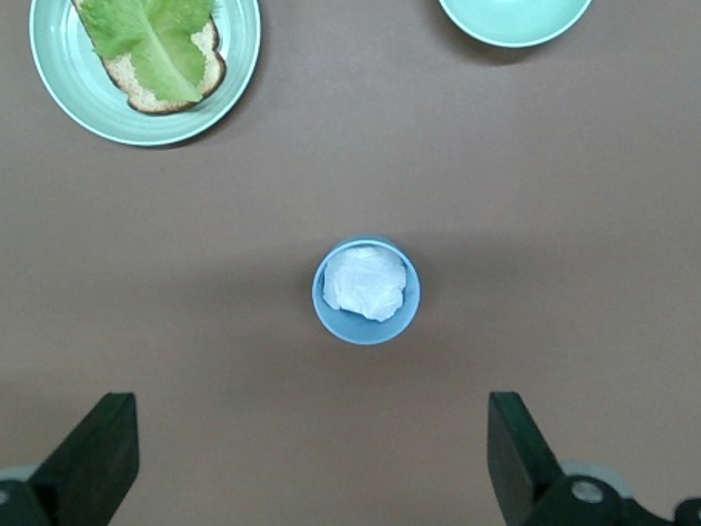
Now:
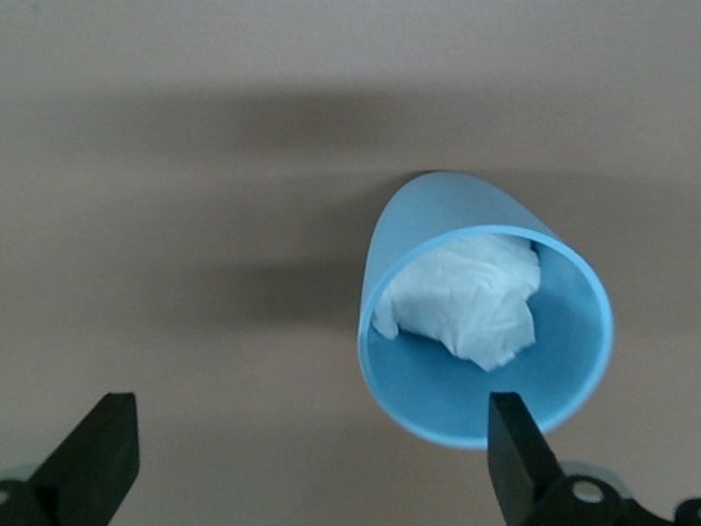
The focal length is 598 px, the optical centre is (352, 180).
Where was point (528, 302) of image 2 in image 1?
[401, 290]
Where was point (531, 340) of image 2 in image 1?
[400, 305]
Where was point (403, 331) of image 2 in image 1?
[342, 308]
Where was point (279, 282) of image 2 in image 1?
[284, 302]
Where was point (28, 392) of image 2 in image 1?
[147, 379]
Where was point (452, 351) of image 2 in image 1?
[367, 317]
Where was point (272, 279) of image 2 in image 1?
[281, 301]
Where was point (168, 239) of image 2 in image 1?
[225, 282]
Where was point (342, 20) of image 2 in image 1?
[307, 165]
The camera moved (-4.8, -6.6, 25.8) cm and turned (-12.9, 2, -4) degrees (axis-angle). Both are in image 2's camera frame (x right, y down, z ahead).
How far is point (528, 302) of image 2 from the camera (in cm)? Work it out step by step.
In image 1: (401, 290)
Lens distortion: small
Without the rotation = (401, 290) rotated by (12.9, -2, 4) degrees = (376, 156)
Shift in x = 376 - 528 = -152 px
Pixels from centre = 376 - 352 = 24 px
Depth = (focal length * move right - pixels from centre * move ahead) / shift = (598 * (-4.8) - 24 * 25.8) / (-152) = (-2870.4 - 619.2) / (-152) = -3489.6 / (-152) = 23.0 cm
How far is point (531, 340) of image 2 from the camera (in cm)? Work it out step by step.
In image 1: (400, 305)
Lens distortion: small
Without the rotation = (400, 305) rotated by (12.9, -2, 4) degrees = (374, 171)
Shift in y = 171 - 340 = -169 px
Pixels from centre = 171 - 180 = -9 px
Depth = (focal length * move down - pixels from centre * move ahead) / shift = (598 * (-6.6) - (-9) * 25.8) / (-169) = (-3946.8 - (-232.2)) / (-169) = -3714.6 / (-169) = 22.0 cm
